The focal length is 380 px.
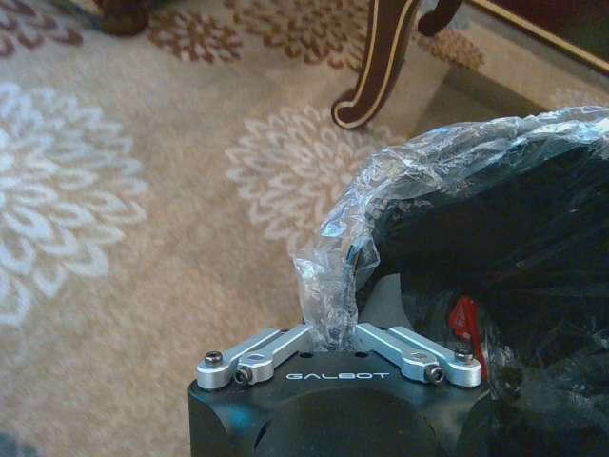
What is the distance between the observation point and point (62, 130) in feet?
1.975

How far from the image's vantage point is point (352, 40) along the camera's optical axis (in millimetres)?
1076

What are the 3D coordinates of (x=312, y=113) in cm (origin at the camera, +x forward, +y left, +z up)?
(81.6, -0.8, 26.4)

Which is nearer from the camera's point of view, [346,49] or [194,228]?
[194,228]

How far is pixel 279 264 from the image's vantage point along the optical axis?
0.571 meters

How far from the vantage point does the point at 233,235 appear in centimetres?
57.8

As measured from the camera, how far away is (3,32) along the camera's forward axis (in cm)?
69.3

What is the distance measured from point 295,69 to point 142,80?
1.163 feet

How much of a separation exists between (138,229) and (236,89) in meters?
0.404

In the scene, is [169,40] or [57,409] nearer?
[57,409]

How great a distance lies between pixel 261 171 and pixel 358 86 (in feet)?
0.890

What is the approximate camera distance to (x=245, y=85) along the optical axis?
810 millimetres

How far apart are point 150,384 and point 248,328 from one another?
0.132m

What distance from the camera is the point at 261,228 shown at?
1.972 feet

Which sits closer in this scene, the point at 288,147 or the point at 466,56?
the point at 288,147

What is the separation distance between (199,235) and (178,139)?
8.25 inches

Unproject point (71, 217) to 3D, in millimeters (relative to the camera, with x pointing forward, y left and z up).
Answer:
(519, 331, 24)

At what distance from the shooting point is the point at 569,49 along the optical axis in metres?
0.555

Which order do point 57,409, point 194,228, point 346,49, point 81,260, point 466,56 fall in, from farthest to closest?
point 466,56 → point 346,49 → point 194,228 → point 81,260 → point 57,409

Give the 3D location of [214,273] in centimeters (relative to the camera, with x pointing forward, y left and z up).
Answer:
(53.1, 13.3, -5.5)

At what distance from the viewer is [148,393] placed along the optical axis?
1.385 ft

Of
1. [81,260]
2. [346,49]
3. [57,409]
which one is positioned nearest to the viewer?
[57,409]

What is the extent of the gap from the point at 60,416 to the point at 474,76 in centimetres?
129.6
